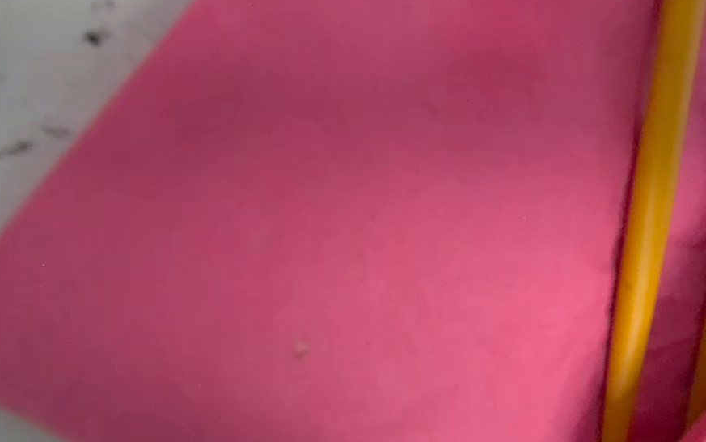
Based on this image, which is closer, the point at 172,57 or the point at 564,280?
the point at 172,57

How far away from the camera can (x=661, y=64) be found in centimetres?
8.1

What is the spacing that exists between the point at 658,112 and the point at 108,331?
0.08m

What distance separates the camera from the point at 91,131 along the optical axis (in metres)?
0.06

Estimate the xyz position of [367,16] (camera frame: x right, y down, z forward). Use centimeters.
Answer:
(0.2, -2.2, 6.5)

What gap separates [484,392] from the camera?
0.294ft

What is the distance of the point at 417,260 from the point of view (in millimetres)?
78

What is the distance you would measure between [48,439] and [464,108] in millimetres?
64

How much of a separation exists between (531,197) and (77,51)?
0.198ft

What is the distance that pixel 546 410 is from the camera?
0.10m

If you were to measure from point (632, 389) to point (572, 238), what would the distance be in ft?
0.12

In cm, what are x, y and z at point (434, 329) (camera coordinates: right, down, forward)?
(1.3, 1.6, 8.3)

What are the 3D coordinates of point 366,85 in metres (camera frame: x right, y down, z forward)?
(0.002, -0.015, 0.068)

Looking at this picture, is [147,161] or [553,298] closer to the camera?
[147,161]

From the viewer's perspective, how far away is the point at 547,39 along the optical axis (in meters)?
0.07

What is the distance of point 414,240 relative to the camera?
0.08 m

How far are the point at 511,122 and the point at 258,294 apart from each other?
4.1 cm

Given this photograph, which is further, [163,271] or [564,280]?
[564,280]

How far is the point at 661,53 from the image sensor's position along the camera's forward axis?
0.08 metres

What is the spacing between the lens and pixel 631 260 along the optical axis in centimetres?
9.2

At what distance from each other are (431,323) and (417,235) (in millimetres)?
14
